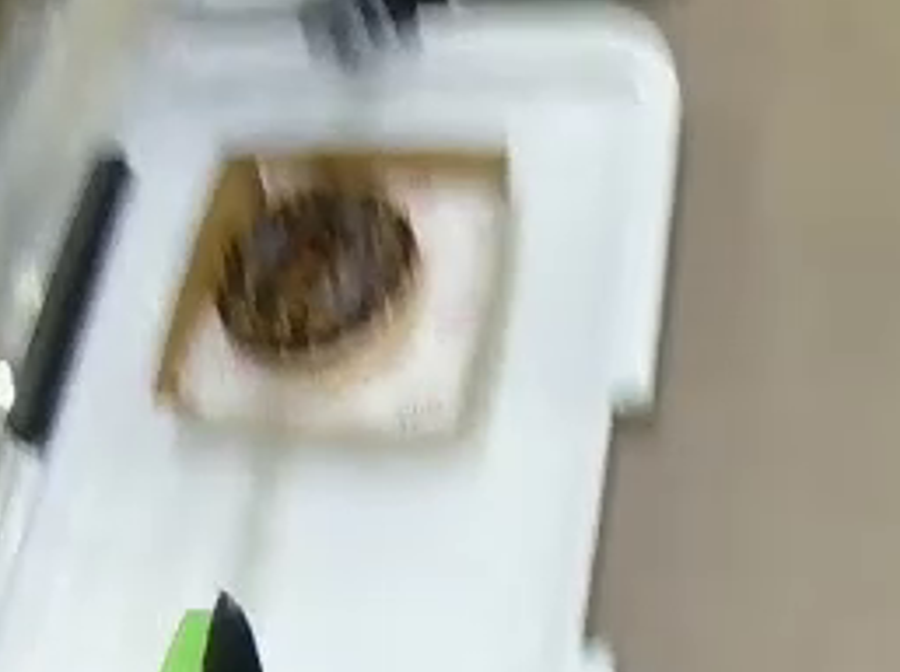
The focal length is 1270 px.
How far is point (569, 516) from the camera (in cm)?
48.1
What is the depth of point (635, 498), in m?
0.490
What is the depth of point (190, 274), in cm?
55.8
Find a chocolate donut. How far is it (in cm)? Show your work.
Position in the image: (309, 267)
Endpoints: (229, 331), (404, 215)
Apparent span = √((404 − 229)² + (331 − 215)²) = 210 px
Actual span ≈ 9.0 cm
Distance from the camera = focal length × actual span ÷ apparent span = 1270 × 9.0 ÷ 210 = 54.4 cm
